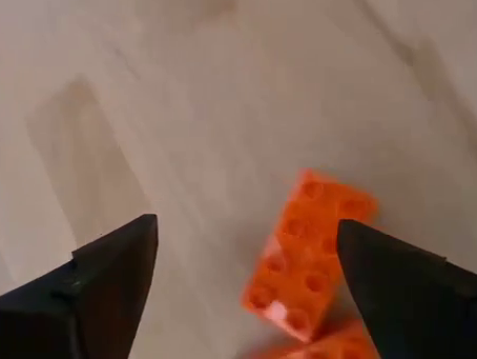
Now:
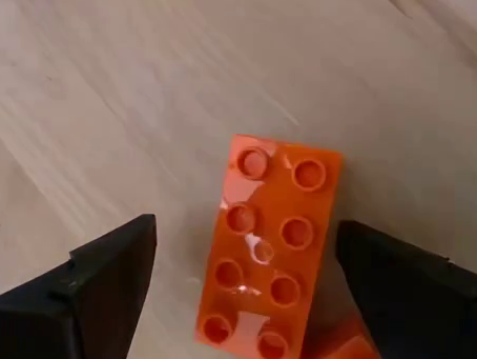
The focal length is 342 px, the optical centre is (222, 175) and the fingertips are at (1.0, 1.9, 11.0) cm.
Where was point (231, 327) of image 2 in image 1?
[271, 301]
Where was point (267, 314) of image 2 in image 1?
[299, 296]
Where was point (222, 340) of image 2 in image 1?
[263, 308]
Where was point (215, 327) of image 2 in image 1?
[259, 299]
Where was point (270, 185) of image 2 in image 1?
[321, 207]
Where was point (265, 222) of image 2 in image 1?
[310, 233]
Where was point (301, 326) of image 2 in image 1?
[320, 308]
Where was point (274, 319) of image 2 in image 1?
[303, 301]
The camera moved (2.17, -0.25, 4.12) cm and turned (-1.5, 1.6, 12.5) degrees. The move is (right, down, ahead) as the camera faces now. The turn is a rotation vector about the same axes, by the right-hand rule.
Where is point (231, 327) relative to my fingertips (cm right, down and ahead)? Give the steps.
Match in image 1: (271, 301)
Lens distortion: small
With the camera's turn undone = (271, 301) rotated by (1.5, -1.6, -12.5) degrees = (286, 278)
Disparity in x = 286 − 231 = 55 px
Pixels from centre = 286 − 222 = 64 px
Depth = (focal length × move right − pixels from centre × move ahead) / disparity = (342 × 2.17 − 64 × 4.12) / 55 = (742.14 − 263.68) / 55 = 478.46 / 55 = 8.7 cm
Right of the camera = (x − centre x) × depth / focal length = (231 − 222) × 8.7 / 342 = 0.2 cm
Down from the camera = (y − centre y) × depth / focal length = (327 − 175) × 8.7 / 342 = 3.9 cm
From the fingertips = (right, down, depth) − fingertips = (0.2, 3.9, 8.7) − (1.0, 1.9, 11.0) = (-0.8, 2.0, -2.3) cm
Between the fingers? maybe
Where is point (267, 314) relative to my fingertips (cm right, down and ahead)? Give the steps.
Match in image 1: (299, 296)
Lens distortion: small
With the camera's turn undone = (299, 296) rotated by (1.5, -1.6, -12.5) degrees = (311, 267)
Disparity in y = 267 − 314 = -47 px
Pixels from centre = 267 − 175 = 92 px
Depth = (focal length × move down − pixels from centre × move ahead) / disparity = (342 × (-0.25) − 92 × 4.12) / (-47) = (-85.5 − 379.04) / (-47) = -464.54 / (-47) = 9.9 cm
Right of the camera = (x − centre x) × depth / focal length = (267 − 222) × 9.9 / 342 = 1.3 cm
Down from the camera = (y − centre y) × depth / focal length = (314 − 175) × 9.9 / 342 = 4.0 cm
From the fingertips = (right, down, depth) − fingertips = (1.3, 4.0, 9.9) − (1.0, 1.9, 11.0) = (0.3, 2.1, -1.1) cm
Between the fingers? maybe
